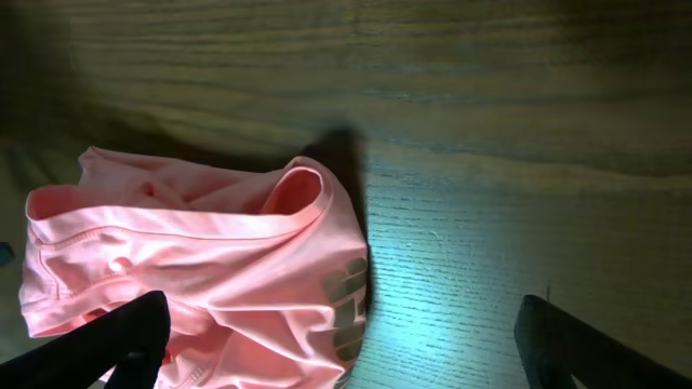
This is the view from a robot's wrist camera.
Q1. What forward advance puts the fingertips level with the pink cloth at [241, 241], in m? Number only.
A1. 0.096

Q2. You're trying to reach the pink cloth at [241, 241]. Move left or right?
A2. left

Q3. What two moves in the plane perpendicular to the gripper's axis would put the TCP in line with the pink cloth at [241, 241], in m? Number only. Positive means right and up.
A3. -0.058, -0.036

